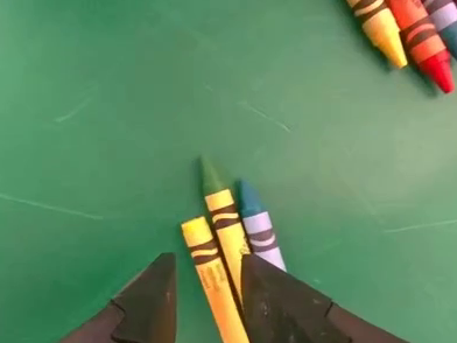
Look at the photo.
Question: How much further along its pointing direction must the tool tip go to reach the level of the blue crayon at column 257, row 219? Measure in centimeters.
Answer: 1.6 centimeters

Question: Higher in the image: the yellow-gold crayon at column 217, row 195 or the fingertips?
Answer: the yellow-gold crayon at column 217, row 195

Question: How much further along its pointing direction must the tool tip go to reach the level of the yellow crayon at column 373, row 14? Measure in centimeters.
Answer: 3.3 centimeters

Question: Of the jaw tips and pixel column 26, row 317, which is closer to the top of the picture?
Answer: the jaw tips

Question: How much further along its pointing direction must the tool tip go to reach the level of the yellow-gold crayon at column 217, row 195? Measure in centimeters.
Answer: 1.8 centimeters

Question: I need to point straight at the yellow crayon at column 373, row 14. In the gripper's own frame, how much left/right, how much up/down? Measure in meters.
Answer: right 0.051 meters / up 0.071 meters

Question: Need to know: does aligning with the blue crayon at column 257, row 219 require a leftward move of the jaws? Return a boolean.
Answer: false

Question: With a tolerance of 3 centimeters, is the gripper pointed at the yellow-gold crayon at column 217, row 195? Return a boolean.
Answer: true

